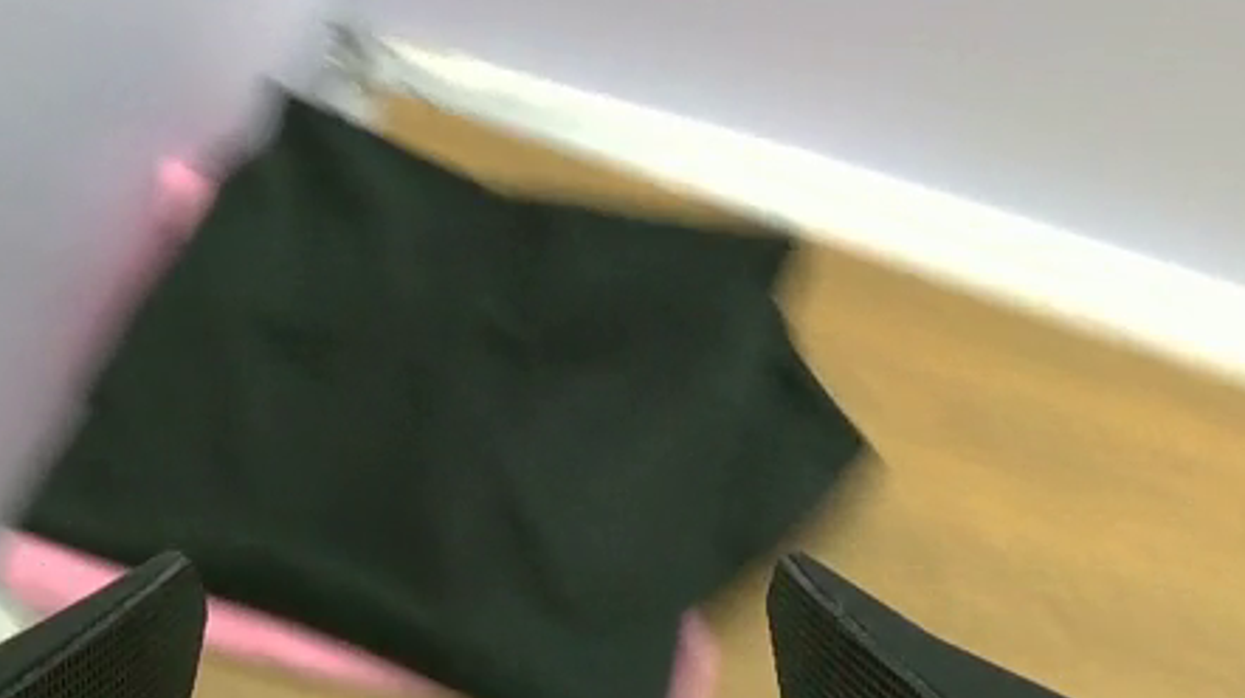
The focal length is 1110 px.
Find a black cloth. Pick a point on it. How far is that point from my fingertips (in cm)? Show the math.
Where the fingertips would meet: at (478, 583), depth ≈ 14.9 cm
Black cloth: at (466, 429), depth ≈ 42.0 cm
Forward = object depth - fingertip depth = 42.0 - 14.9 = 27.1 cm
Right of the fingertips ≈ -1.6 cm
Down from the fingertips ≈ -2.4 cm
Total distance = √(forward² + right² + down²) = √(27.1² + (-1.6)² + (-2.4)²) = 27.3 cm
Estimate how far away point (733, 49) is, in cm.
47.8
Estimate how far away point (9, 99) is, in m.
0.36
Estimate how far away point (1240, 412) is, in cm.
45.6
